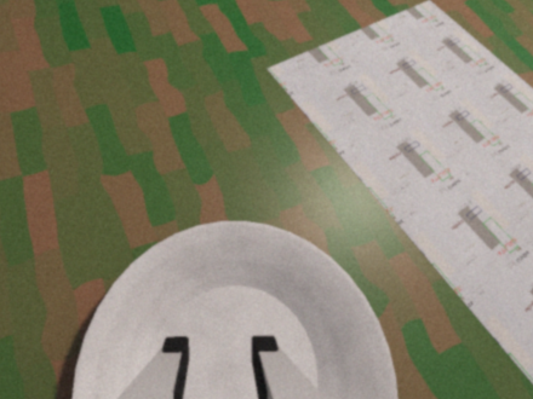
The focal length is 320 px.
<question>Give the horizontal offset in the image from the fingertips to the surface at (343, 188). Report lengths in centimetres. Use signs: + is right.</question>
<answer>8.9</answer>
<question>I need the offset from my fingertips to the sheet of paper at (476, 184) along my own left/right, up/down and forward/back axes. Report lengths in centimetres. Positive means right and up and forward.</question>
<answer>19.5, 5.3, 13.4</answer>
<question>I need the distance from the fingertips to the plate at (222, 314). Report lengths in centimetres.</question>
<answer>7.5</answer>
